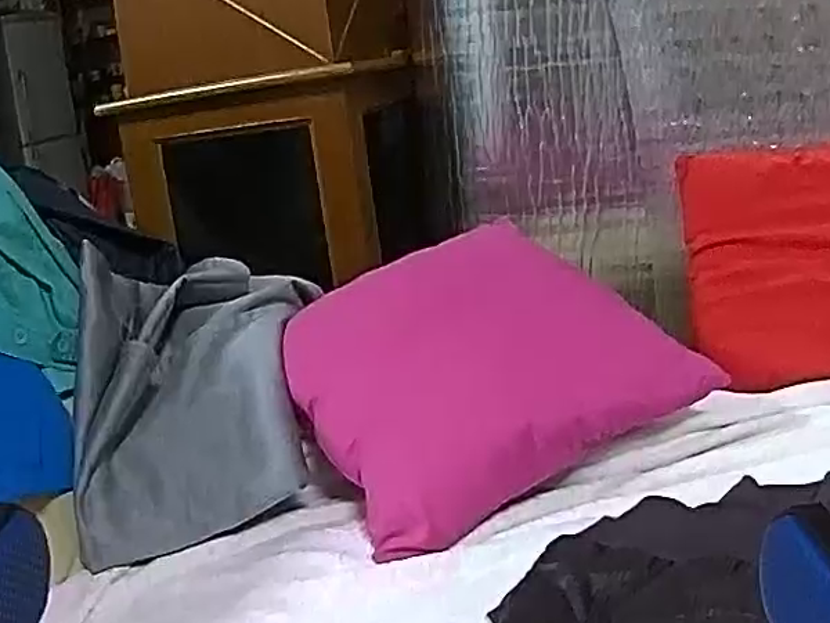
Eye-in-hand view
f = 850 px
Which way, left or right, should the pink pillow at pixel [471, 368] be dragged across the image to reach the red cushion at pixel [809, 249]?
right

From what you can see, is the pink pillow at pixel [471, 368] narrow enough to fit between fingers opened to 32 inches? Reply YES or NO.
YES.

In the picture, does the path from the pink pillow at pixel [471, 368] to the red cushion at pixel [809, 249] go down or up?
up

